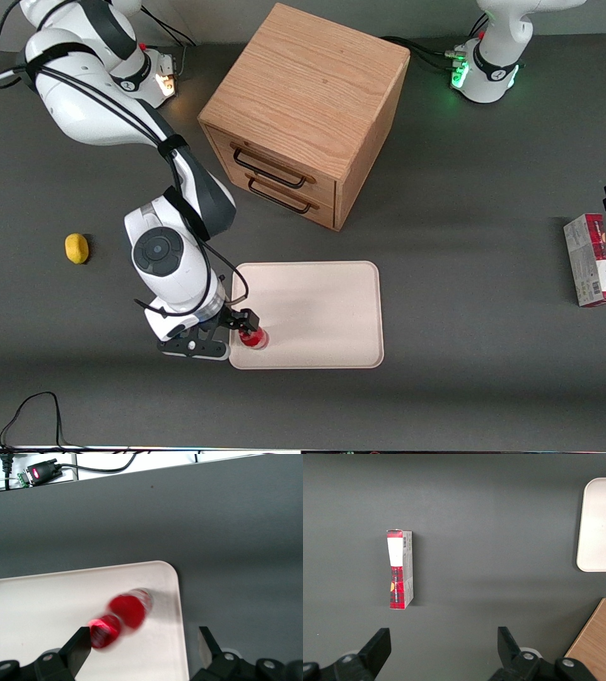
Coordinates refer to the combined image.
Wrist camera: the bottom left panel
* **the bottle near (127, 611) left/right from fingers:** Left: 1.9 cm.
